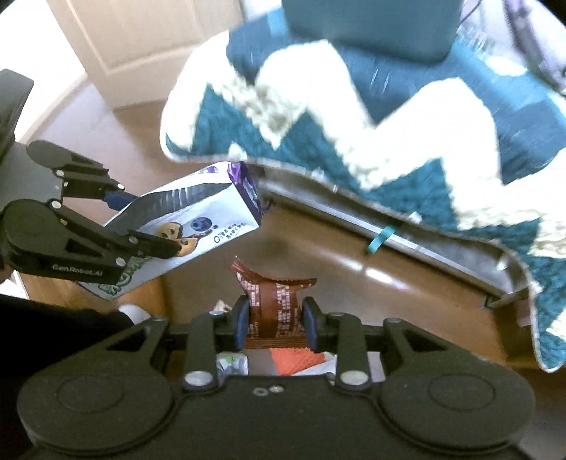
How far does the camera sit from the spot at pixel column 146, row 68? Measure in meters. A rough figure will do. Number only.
0.73

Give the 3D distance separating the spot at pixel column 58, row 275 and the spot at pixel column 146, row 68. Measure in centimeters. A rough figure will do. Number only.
96

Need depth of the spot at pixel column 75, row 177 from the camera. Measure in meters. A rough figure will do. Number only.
0.16

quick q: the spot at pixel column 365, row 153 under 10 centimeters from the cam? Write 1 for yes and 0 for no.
0

